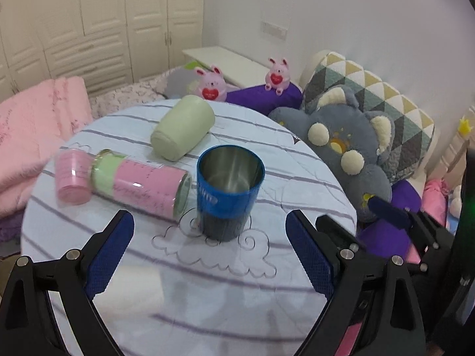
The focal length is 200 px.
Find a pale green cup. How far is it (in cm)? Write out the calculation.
Position in the image: (181, 127)
Edges: (156, 156), (207, 102)
Apparent size = √((207 − 156)² + (156 − 102)²) = 74 px
Actual size ≈ 12.7 cm
Distance = focal length × actual size ÷ apparent size = 200 × 12.7 ÷ 74 = 34.3 cm
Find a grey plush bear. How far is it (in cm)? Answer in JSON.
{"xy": [343, 149], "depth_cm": 64.5}
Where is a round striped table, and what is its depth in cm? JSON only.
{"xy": [180, 294], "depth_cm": 19.1}
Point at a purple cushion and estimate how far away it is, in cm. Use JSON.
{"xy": [265, 96], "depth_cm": 80.9}
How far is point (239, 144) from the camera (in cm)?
37.4
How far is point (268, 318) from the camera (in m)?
0.167
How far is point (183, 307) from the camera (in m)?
0.179
